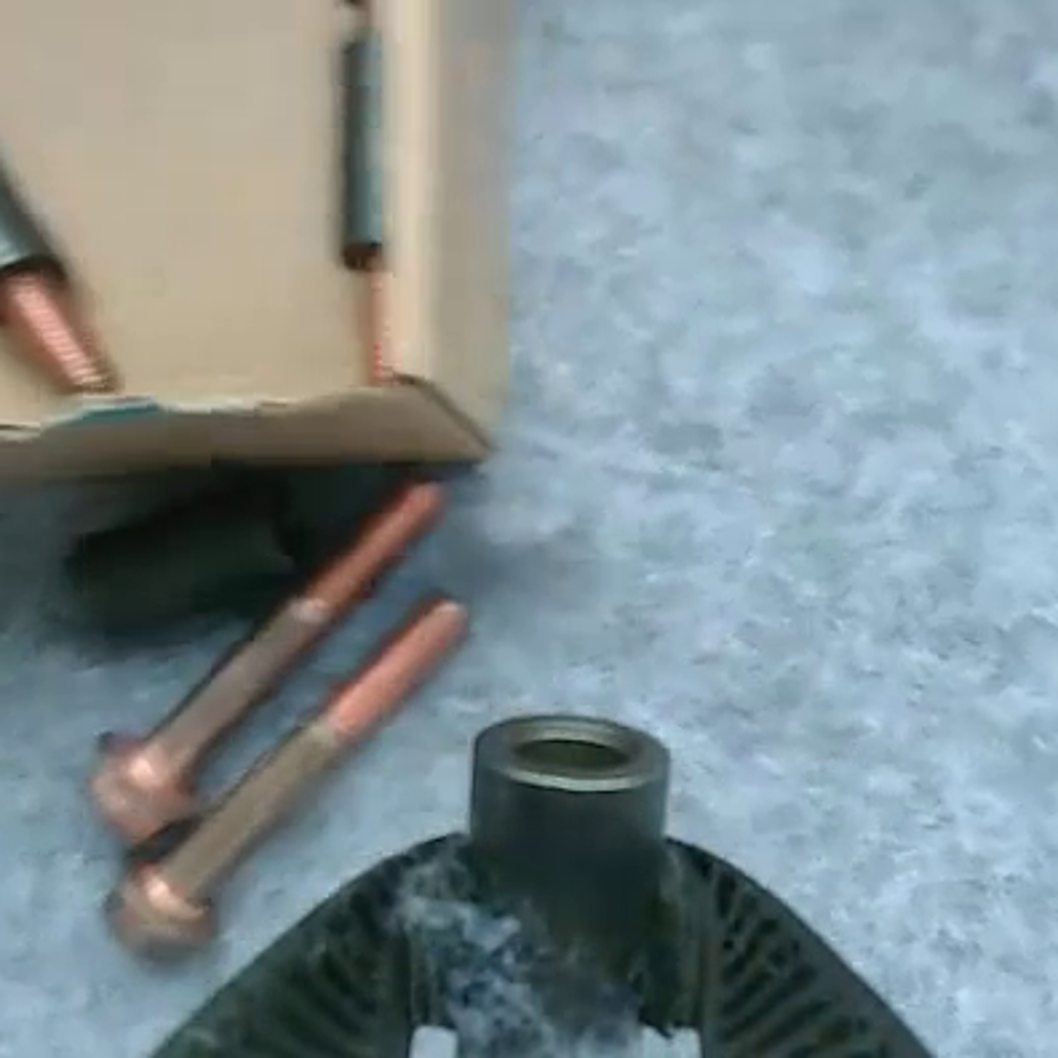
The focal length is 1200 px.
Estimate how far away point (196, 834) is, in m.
0.20
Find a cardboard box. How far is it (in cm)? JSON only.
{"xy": [164, 132], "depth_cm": 21.1}
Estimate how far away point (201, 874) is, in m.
0.20
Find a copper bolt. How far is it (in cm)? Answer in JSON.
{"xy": [158, 909], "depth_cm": 19.3}
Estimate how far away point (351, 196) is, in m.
0.19
